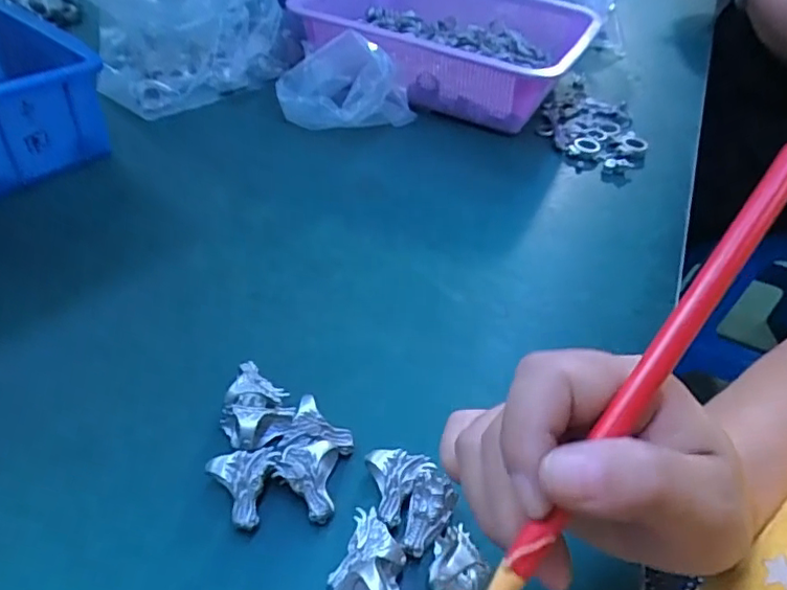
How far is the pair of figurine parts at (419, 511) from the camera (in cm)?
29.4
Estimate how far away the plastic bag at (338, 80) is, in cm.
56.5
